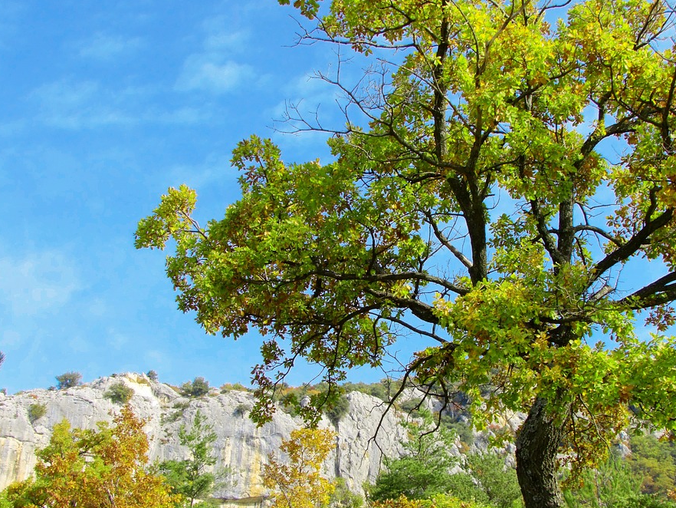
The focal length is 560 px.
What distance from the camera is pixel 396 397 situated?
8.21m

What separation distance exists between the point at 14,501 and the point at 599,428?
19.5 meters

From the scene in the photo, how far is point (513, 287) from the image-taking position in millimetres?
5912

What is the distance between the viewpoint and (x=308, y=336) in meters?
8.67

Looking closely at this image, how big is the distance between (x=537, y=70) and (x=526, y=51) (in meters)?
0.29

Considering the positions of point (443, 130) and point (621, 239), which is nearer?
point (443, 130)

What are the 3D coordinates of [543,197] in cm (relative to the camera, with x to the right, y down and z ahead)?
(300, -82, 800)

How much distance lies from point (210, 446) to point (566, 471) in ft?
153

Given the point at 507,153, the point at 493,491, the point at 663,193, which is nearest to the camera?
the point at 663,193

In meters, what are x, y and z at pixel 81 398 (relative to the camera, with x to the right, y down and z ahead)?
(-27.48, 15.75, 63.26)

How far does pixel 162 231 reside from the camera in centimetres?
903

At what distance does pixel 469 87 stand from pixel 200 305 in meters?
4.35

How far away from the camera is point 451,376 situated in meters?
7.83

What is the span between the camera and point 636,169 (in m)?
6.43

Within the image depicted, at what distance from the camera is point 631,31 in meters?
7.88

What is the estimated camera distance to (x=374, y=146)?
7050mm

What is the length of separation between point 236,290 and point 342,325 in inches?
77.2

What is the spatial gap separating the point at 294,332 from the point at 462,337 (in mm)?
3332

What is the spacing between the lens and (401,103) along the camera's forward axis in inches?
274

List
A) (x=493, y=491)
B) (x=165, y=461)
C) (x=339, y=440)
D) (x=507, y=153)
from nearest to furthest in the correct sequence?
(x=507, y=153)
(x=493, y=491)
(x=165, y=461)
(x=339, y=440)

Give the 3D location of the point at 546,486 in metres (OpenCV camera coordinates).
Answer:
(2.72, 3.05, 6.97)

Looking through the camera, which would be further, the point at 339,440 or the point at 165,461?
the point at 339,440

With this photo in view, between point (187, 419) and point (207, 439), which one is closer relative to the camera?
point (207, 439)
